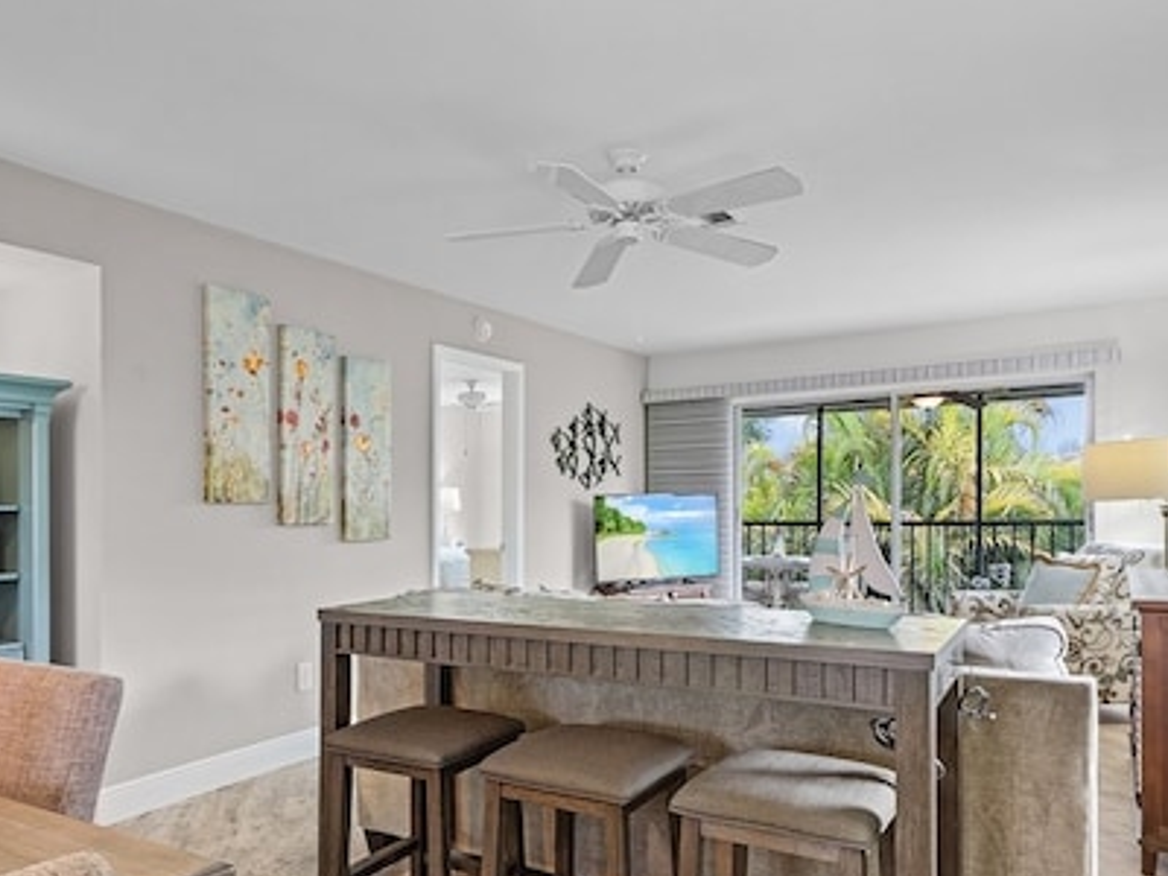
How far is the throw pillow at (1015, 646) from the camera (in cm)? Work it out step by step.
Edges: (962, 647), (1068, 646)
True size ≈ 27.2 cm
Apparent size = √((1068 - 962)² + (647 - 646)²) = 106 px
Focal length ≈ 910 px
Depth = focal length × true size / apparent size = 910 × 27.2 / 106 = 233.5 cm
